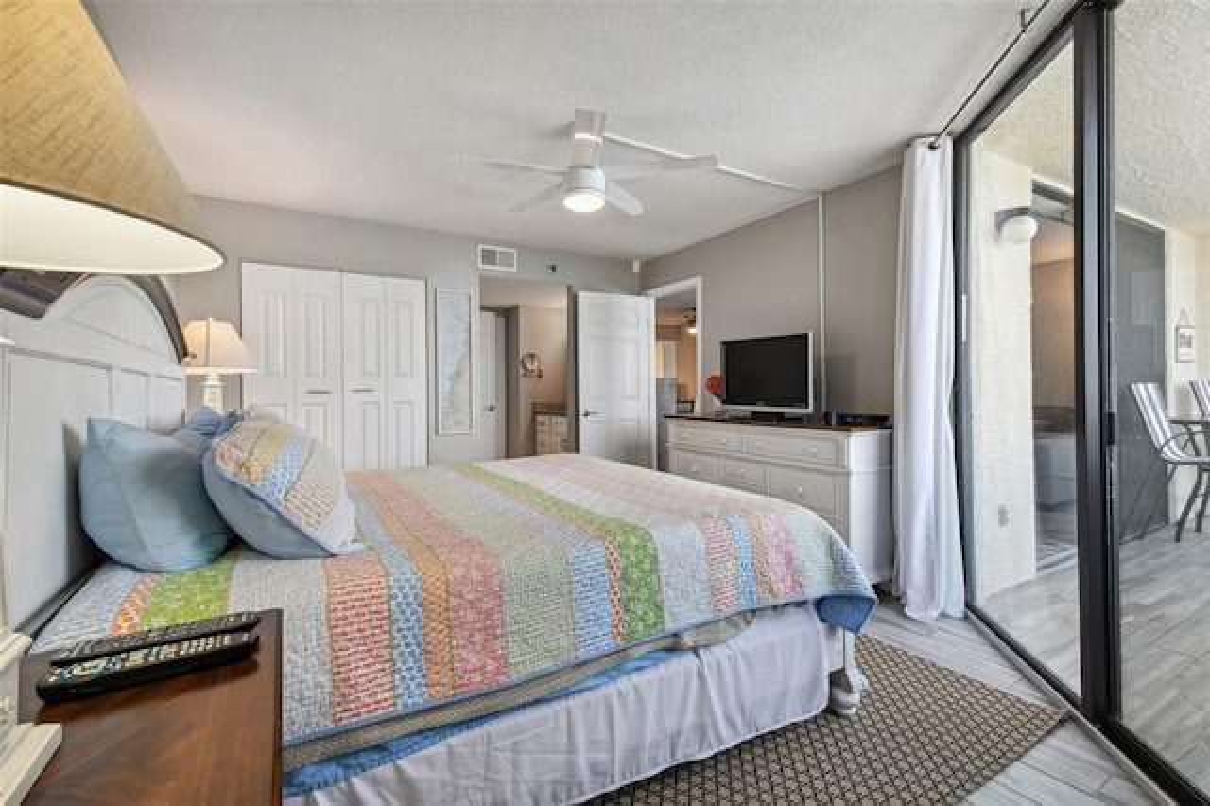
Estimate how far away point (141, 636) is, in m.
0.850
